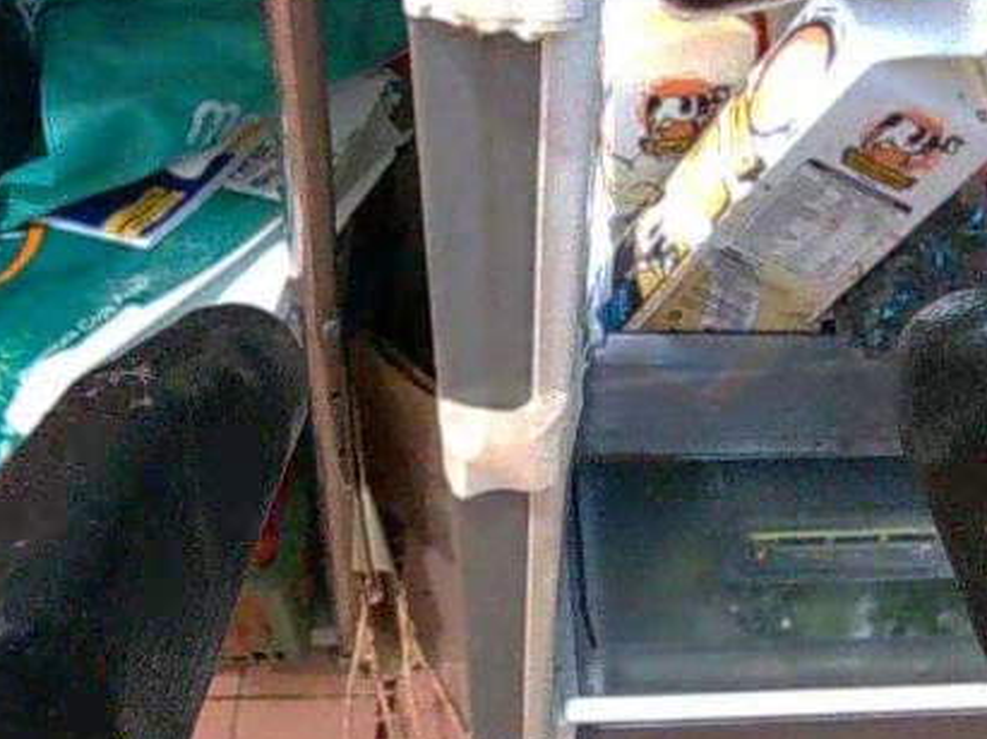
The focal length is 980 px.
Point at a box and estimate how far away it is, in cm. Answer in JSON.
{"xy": [868, 116], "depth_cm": 34.5}
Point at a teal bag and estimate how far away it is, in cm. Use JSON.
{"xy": [140, 20], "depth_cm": 48.4}
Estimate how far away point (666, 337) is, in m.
0.423
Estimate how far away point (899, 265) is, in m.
0.401
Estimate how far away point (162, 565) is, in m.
0.070
